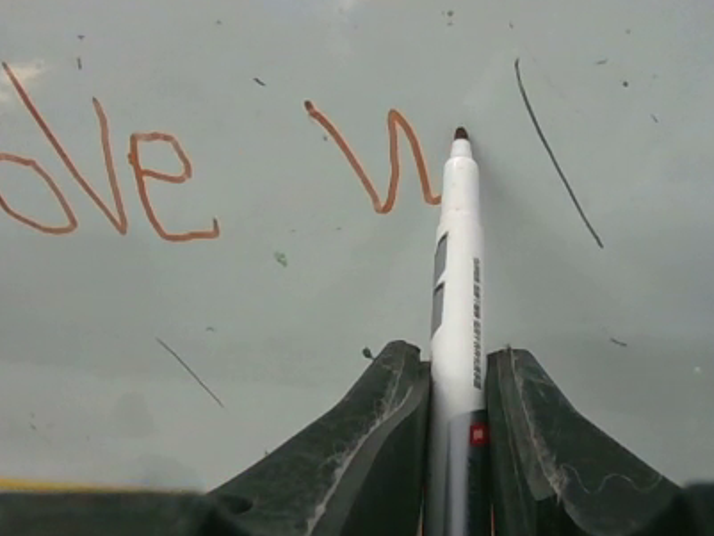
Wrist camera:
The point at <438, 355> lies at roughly 5.1 inches from the camera.
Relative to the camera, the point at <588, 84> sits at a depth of 6.6 inches.
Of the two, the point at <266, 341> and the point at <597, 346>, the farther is the point at <266, 341>.
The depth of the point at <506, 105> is 7.0 inches.
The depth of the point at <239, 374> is 10.1 inches.
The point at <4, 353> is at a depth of 10.8 inches.
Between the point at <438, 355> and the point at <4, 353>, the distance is 7.6 inches.
